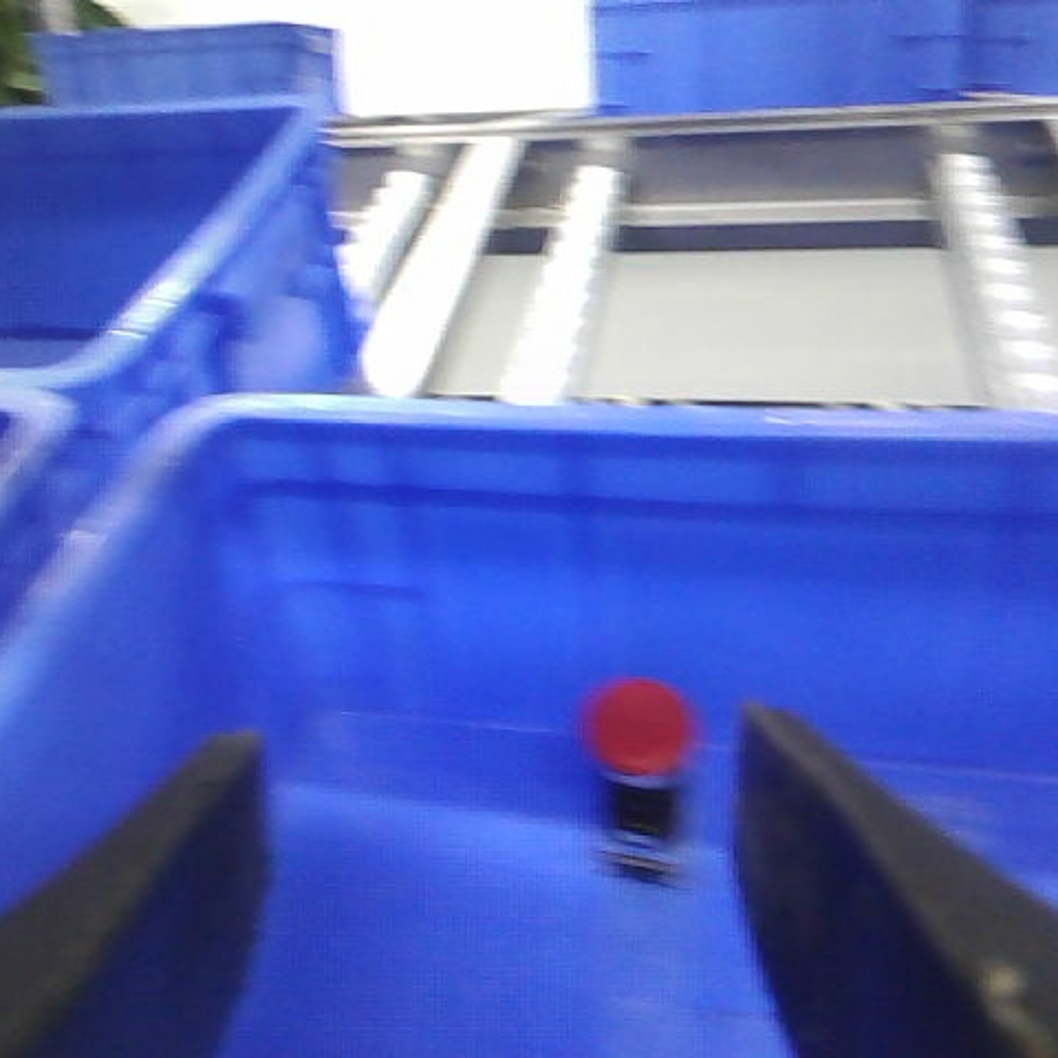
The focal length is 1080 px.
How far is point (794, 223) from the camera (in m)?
0.98
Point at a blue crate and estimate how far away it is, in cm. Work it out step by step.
Position in the image: (98, 67)
Opposite edges: (40, 62), (333, 67)
Apparent size = sqrt((333 - 40)**2 + (67 - 62)**2) = 293 px
Physical size ~ 47.4 cm
Depth = focal length * physical size / apparent size = 1080 * 47.4 / 293 = 174.7 cm
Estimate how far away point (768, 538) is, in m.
0.37
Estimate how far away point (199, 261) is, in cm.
50.4
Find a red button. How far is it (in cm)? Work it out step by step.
Position in the image: (642, 728)
Opposite edges: (585, 727), (695, 727)
Apparent size = 695 - 585 = 110 px
Physical size ~ 3.7 cm
Depth = focal length * physical size / apparent size = 1080 * 3.7 / 110 = 36.3 cm
